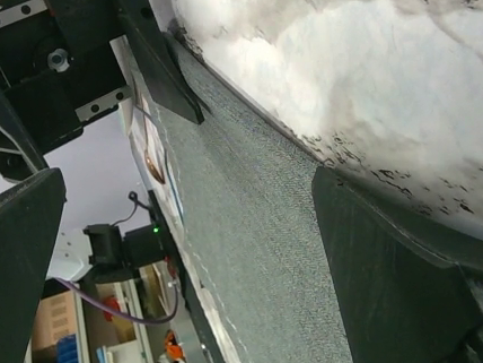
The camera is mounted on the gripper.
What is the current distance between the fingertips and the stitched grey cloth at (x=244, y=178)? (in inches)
3.6

